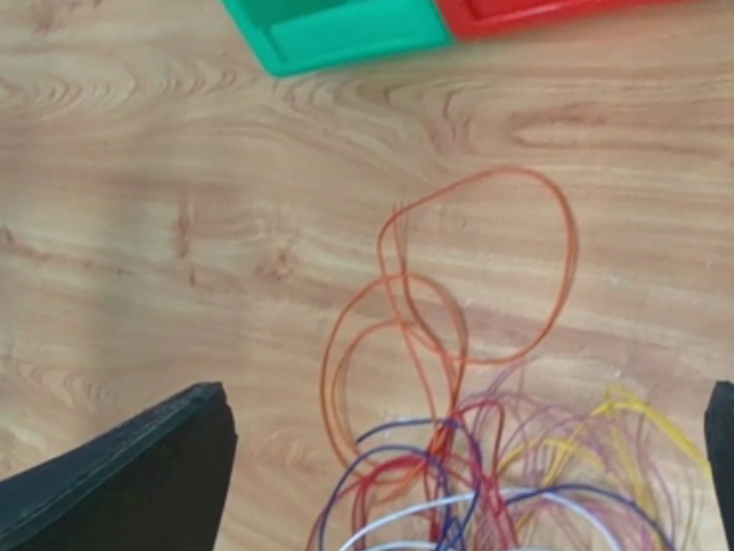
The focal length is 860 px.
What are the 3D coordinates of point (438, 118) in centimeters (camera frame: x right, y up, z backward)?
(3.7, 7.9, -43.0)

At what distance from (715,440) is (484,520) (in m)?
0.262

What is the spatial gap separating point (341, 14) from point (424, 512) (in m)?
0.241

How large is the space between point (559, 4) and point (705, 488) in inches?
8.16

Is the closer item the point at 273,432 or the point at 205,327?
the point at 273,432

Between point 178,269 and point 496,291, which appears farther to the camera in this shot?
point 178,269

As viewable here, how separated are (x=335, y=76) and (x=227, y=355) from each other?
0.565 feet

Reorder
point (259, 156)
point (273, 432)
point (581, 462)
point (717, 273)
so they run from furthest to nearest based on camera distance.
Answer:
1. point (259, 156)
2. point (273, 432)
3. point (581, 462)
4. point (717, 273)

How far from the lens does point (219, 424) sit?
0.144 m

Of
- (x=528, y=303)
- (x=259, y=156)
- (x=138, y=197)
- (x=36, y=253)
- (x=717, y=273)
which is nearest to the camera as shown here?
(x=717, y=273)

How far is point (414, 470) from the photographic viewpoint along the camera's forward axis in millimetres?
412

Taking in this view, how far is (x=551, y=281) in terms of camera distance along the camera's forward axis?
1.236ft

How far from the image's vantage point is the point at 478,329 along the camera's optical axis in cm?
40.0

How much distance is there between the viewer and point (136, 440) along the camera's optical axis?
11.6 cm

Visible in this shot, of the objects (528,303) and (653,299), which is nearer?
(653,299)

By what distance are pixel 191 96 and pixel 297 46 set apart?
0.453 feet

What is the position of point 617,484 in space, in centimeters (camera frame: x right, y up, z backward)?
(10.5, -8.7, -34.6)

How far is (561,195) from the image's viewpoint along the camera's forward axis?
378mm

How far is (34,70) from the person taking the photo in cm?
69.5

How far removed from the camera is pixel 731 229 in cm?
32.6

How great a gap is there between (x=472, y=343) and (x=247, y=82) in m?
0.229

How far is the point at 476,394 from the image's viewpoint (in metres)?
0.396

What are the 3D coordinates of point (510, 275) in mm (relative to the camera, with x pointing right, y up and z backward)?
(67, 0, -392)
